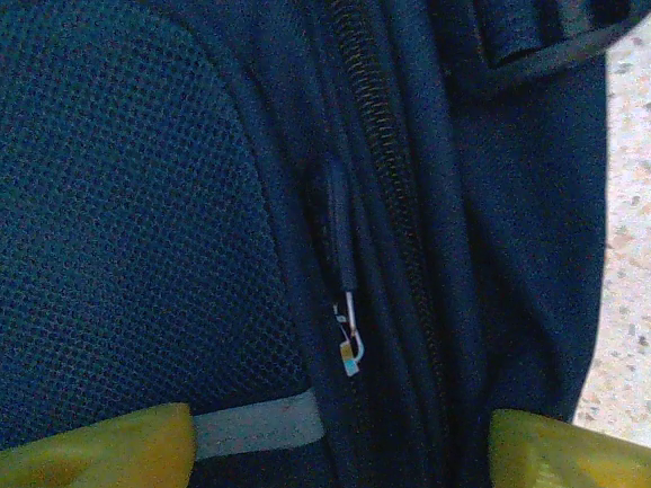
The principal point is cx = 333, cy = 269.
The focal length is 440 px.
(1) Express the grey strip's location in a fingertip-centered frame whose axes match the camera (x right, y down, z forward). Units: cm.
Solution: (-1.1, -0.4, -0.7)
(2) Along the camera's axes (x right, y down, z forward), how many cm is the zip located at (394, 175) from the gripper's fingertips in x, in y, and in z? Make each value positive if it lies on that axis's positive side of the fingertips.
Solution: (1.2, -5.5, 0.5)
